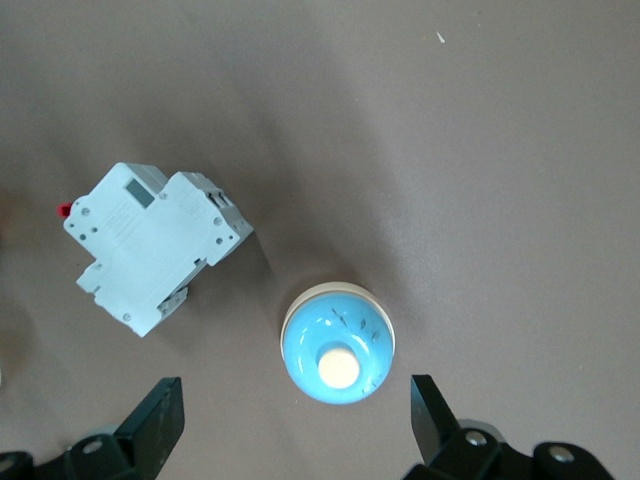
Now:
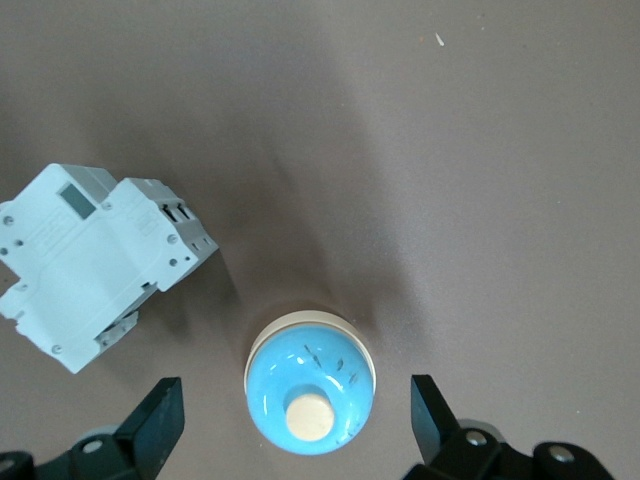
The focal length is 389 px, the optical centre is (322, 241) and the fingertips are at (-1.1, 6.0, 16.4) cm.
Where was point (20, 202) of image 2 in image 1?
[94, 196]
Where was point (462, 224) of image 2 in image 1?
[467, 200]
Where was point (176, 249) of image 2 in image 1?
[221, 230]
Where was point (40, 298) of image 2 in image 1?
[112, 275]
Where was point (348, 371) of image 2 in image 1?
[370, 329]
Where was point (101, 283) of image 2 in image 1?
[161, 260]
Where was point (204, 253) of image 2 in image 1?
[244, 233]
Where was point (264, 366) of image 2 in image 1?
[297, 329]
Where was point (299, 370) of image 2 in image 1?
[328, 330]
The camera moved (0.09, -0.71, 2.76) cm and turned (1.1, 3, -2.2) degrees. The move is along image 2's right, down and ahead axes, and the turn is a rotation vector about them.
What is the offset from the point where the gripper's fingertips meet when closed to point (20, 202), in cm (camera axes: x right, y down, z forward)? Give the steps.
Same point in image 1: (94, 196)
Lens distortion: small
With the camera's turn undone = (94, 196) rotated by (-1.1, -3, 2.2) degrees = (68, 193)
Shift in x = 68 - 20 = 48 px
Pixels from centre = 68 - 322 = -254 px
Depth = (focal length · move right - pixels from centre · move ahead) / shift = (389 · 0.09 - (-254) · 2.76) / 48 = (35.01 - (-701.04)) / 48 = 736.05 / 48 = 15.3 cm
Right of the camera ≈ -12.1 cm
Down from the camera ≈ -1.6 cm
From the fingertips = (right, down, depth) - fingertips = (-12.1, -1.6, 15.3) - (-1.1, 6.0, 16.4) = (-11.0, -7.6, -1.1) cm
Between the fingers? no
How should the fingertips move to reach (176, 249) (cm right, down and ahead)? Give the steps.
Same point in image 1: (221, 230)
Lens distortion: small
With the camera's turn undone = (221, 230) rotated by (-1.1, -3, 2.2) degrees = (199, 233)
Shift in x = 199 - 176 = 23 px
Pixels from centre = 199 - 322 = -123 px
Depth = (focal length · move right - pixels from centre · move ahead) / shift = (389 · 0.09 - (-123) · 2.76) / 23 = (35.01 - (-339.48)) / 23 = 374.49 / 23 = 16.3 cm
Right of the camera = (x - centre x) · depth / focal length = (176 - 322) · 16.3 / 389 = -6.1 cm
Down from the camera = (y - centre y) · depth / focal length = (249 - 241) · 16.3 / 389 = 0.3 cm
From the fingertips = (right, down, depth) - fingertips = (-6.1, 0.3, 16.3) - (-1.1, 6.0, 16.4) = (-5.0, -5.7, -0.1) cm
Between the fingers? no
